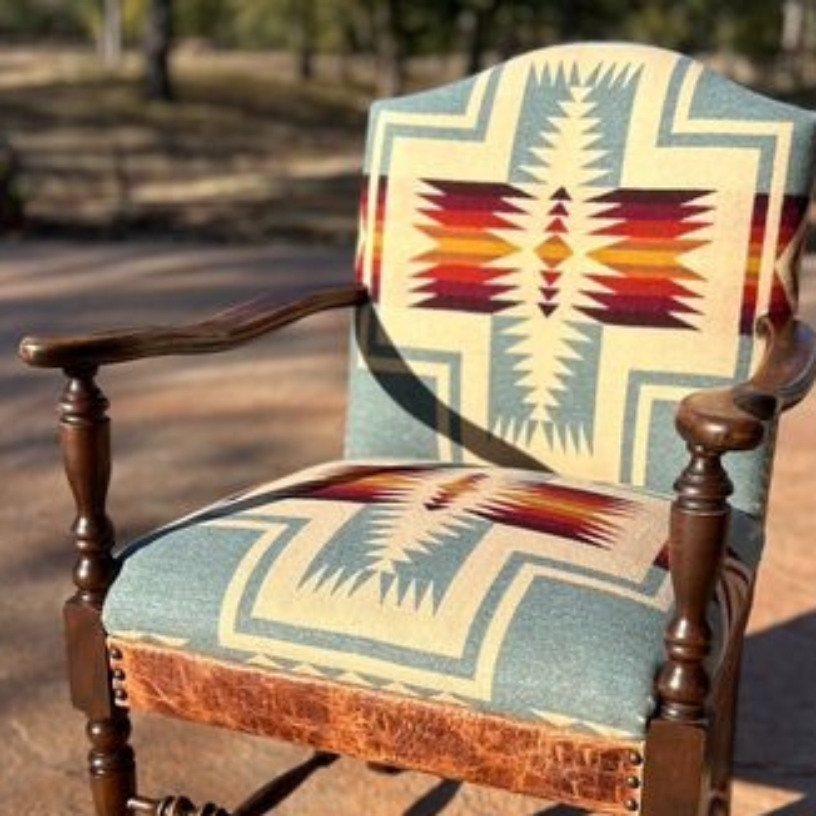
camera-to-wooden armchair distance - 2.0 meters
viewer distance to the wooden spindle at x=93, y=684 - 1.9 meters
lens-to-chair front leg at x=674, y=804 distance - 1.7 meters
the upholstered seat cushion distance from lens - 1.8 meters
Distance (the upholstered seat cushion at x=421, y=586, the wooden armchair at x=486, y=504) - 0.2 meters
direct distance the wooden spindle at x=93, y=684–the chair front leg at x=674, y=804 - 0.6 meters
